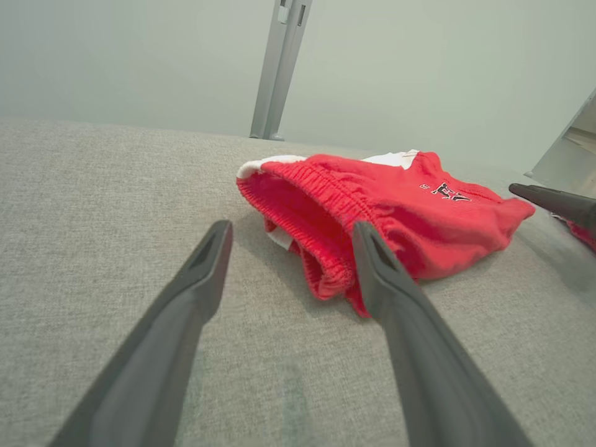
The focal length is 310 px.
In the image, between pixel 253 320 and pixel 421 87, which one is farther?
pixel 421 87

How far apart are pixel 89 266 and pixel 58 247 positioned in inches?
0.92

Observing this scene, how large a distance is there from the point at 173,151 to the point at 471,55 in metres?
0.763

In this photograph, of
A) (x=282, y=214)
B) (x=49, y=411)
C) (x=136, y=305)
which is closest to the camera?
(x=49, y=411)

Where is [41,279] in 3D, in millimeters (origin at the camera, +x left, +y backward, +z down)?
(129, -144, 29)

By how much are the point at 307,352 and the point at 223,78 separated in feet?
1.843

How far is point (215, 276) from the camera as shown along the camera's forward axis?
8.2 centimetres

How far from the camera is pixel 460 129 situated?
0.860 metres

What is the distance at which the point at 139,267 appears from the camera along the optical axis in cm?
16.6

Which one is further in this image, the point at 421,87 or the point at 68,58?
the point at 421,87

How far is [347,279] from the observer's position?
0.167 metres

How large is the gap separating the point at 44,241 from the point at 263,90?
54.4 cm

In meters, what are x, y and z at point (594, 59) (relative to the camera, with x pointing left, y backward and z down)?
(-0.831, -0.824, -0.459)

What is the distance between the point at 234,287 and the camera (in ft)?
0.572

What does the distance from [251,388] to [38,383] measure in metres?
0.087

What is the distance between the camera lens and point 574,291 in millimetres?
282

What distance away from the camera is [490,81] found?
2.555 feet

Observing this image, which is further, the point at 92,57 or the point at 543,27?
the point at 543,27

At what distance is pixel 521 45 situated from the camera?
73.2 cm

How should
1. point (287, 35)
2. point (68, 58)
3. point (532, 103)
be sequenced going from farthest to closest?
point (532, 103)
point (287, 35)
point (68, 58)

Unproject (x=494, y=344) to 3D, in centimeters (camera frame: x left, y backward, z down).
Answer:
(-12.7, -20.1, 7.8)

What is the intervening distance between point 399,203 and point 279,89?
0.531 meters

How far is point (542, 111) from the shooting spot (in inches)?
35.51
